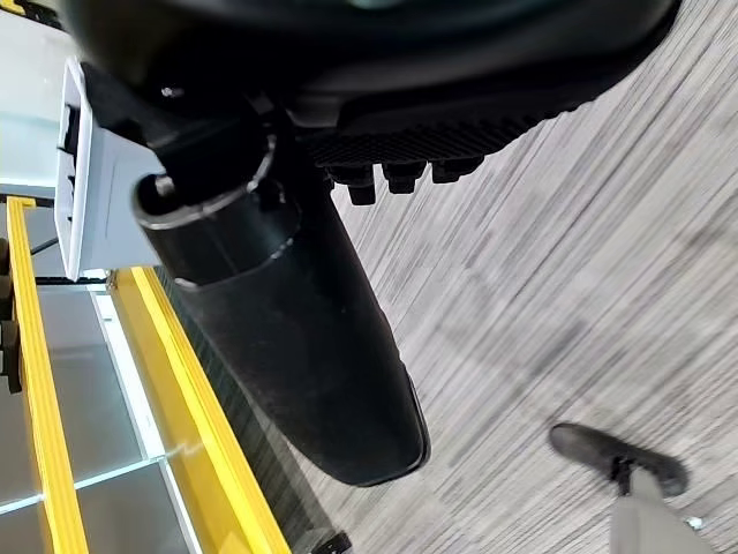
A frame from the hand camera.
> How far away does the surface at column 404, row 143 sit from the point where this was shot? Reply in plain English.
I'd estimate 6.8 cm.
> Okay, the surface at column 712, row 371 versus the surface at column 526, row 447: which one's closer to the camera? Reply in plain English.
the surface at column 712, row 371
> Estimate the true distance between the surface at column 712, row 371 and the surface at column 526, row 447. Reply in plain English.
About 29.2 cm.
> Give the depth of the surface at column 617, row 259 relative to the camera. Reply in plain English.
About 51.8 cm.
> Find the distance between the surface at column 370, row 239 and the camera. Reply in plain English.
86.3 cm.
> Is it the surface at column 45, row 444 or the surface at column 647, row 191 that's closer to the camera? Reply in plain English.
The closer one is the surface at column 647, row 191.
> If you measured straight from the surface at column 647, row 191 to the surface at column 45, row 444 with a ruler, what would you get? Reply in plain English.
Looks like 129.9 cm.
